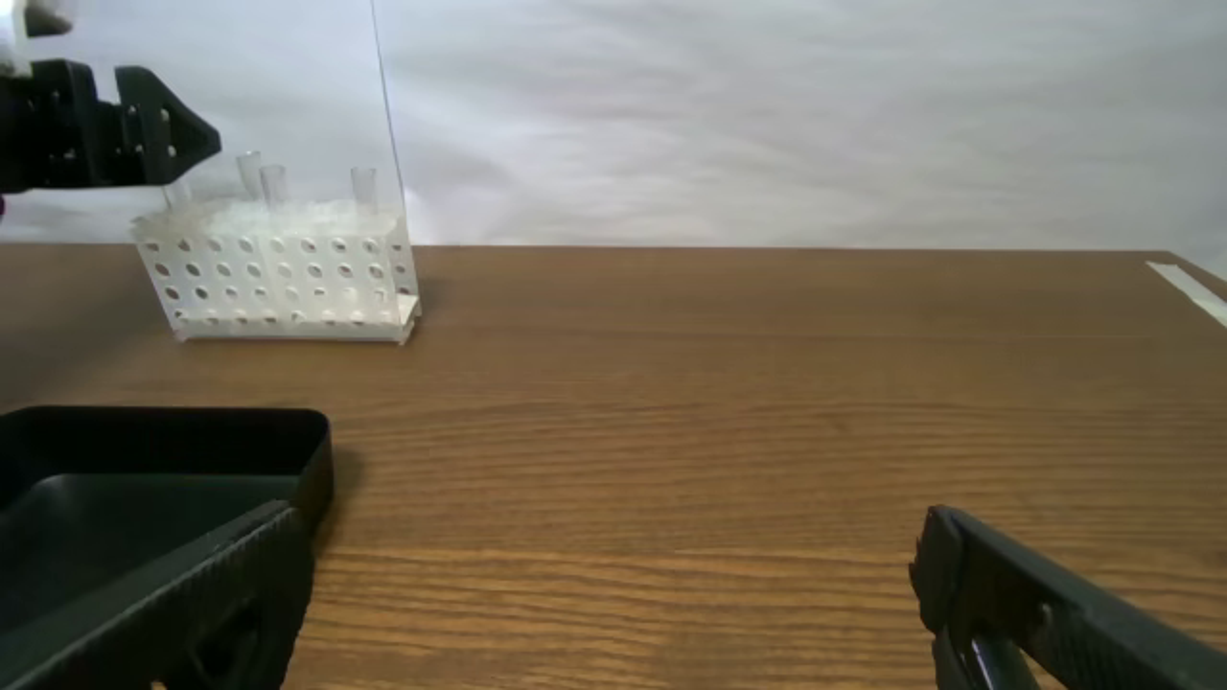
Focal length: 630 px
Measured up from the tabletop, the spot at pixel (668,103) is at 5.5 inches.
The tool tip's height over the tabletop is 7.0 inches.
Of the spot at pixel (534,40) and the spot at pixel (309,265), the spot at pixel (534,40) is higher.
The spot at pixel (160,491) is 0.0 inches above the tabletop.
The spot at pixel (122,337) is 0.0 inches above the tabletop.
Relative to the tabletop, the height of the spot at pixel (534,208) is 1.6 inches.
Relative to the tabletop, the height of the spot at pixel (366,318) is 0.7 inches.
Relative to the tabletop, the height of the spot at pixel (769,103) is 5.5 inches.
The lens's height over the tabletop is 10.1 inches.
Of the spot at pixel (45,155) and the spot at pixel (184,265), the spot at pixel (184,265) is lower.
